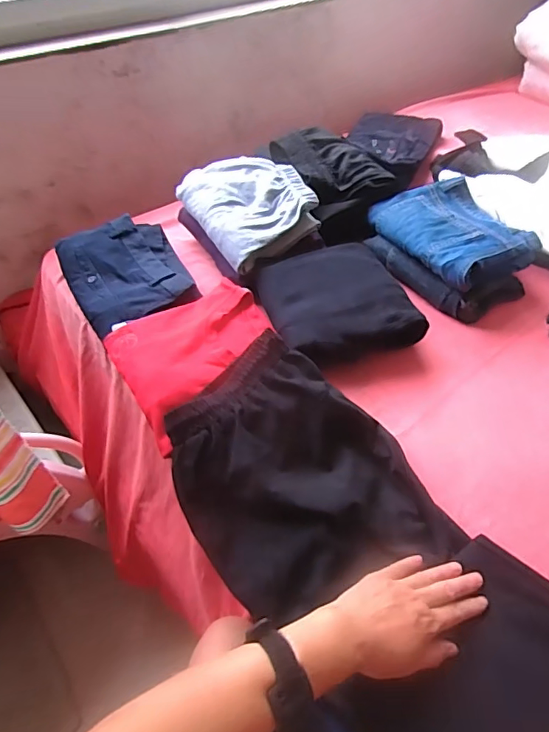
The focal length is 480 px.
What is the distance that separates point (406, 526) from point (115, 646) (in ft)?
2.626

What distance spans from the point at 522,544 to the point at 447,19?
1.509 metres

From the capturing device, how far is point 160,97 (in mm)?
1040

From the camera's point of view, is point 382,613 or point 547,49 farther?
point 547,49

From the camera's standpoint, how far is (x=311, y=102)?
1286 millimetres

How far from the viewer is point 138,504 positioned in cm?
78.4

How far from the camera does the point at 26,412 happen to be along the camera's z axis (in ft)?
3.136

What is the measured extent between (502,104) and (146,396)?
4.281 feet

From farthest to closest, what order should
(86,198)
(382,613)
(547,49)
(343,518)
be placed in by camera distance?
(547,49)
(86,198)
(343,518)
(382,613)

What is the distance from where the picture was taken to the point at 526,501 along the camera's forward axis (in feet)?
1.909

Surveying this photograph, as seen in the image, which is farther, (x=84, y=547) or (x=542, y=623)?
(x=84, y=547)

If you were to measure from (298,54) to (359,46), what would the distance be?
0.286 m

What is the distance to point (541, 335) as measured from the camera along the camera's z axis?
0.787m

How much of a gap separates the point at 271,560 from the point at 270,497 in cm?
6.7

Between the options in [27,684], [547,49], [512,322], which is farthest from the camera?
[547,49]

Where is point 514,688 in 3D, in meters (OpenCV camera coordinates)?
(0.225, 0.302, 0.454)

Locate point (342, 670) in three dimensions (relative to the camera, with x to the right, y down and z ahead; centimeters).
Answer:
(5.4, 24.5, 39.1)

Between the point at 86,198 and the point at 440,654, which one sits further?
the point at 86,198

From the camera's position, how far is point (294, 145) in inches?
35.56

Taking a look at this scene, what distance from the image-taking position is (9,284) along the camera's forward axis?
1042 millimetres

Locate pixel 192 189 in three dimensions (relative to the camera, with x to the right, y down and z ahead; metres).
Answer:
(-0.142, -0.304, 0.835)

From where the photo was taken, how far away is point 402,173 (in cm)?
108.9

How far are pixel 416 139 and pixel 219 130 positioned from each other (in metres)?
0.463
